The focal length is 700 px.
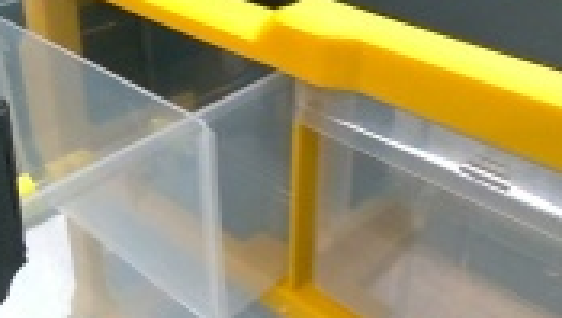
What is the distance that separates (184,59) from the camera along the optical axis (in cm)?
28.5

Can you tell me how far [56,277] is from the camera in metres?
0.162

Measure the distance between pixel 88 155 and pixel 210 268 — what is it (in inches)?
2.46

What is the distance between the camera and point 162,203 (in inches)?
6.99

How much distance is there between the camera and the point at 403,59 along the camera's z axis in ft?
0.534

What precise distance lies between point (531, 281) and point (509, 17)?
0.219ft

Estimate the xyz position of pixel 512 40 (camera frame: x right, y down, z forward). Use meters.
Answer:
(0.056, -0.029, 0.169)

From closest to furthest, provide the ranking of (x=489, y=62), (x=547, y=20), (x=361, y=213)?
(x=489, y=62), (x=547, y=20), (x=361, y=213)

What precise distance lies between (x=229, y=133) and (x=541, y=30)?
8.4 cm

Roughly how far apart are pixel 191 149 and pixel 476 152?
2.72 inches

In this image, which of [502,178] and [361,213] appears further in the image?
[361,213]

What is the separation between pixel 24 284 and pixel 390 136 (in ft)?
0.303

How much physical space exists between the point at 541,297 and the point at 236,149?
85mm

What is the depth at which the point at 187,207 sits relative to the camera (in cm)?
18.5

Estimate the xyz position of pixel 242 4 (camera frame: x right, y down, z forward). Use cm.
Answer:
(-1.1, -4.5, 20.2)

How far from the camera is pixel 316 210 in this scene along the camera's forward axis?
0.712ft

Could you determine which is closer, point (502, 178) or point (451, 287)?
point (502, 178)

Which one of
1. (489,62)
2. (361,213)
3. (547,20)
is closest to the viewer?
(489,62)

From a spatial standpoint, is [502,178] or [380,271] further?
[380,271]

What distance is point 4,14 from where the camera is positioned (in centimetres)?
24.8

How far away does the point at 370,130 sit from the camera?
0.180 metres

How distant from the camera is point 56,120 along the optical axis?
23.9 cm

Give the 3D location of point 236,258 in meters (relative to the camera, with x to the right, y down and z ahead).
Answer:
(-0.013, 0.029, 0.212)
